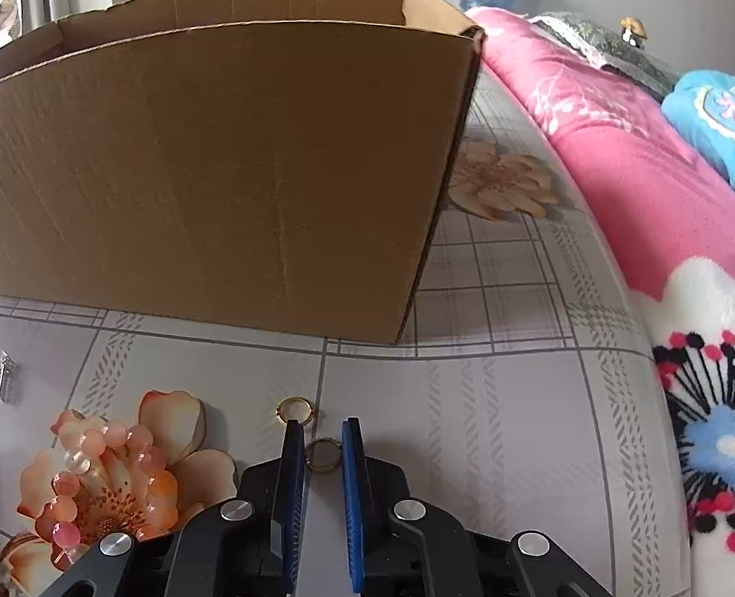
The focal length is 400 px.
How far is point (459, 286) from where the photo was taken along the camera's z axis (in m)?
0.166

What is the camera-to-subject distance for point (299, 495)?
91 millimetres

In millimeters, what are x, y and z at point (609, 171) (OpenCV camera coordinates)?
(176, -95, 239)

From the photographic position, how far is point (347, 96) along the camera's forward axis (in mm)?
76

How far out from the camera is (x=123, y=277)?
0.128 meters

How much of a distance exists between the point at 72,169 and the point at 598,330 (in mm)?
194

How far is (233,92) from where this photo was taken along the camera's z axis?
7.4cm

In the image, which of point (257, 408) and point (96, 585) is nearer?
point (96, 585)

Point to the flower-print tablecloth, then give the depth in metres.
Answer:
(480, 378), 0.137 metres

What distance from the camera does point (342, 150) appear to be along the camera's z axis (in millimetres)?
87

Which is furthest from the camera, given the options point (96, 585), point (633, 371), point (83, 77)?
point (633, 371)

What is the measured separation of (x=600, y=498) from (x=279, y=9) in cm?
32.2

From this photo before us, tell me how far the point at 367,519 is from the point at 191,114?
97 mm

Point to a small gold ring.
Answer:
(323,453)

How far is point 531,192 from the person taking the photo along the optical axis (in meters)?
0.207

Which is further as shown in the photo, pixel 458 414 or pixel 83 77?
pixel 458 414

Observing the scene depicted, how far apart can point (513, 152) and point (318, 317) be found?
18.4 cm

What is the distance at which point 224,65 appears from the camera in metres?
0.069

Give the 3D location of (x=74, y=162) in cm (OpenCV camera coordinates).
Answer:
(-8.1, -4.2, 8.5)
